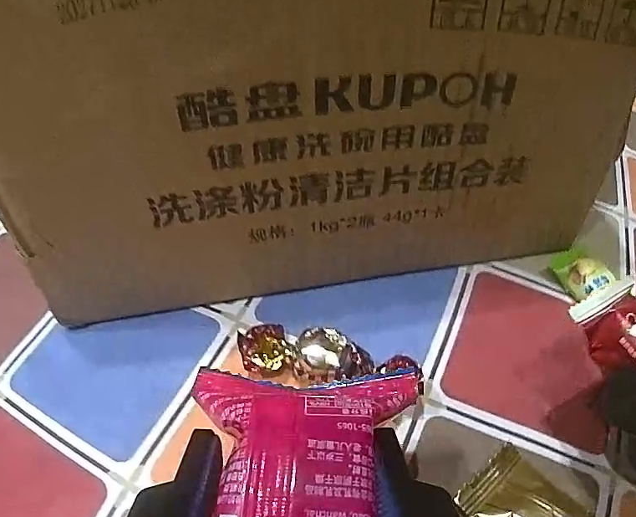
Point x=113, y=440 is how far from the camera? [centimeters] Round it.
Close to 16 cm.
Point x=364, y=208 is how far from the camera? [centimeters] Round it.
Close to 18 cm.
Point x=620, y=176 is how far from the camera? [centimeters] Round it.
Close to 27 cm.
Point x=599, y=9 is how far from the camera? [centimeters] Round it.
Close to 13 cm.
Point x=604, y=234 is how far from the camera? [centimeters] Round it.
Close to 24 cm.
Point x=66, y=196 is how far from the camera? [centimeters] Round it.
Close to 14 cm.
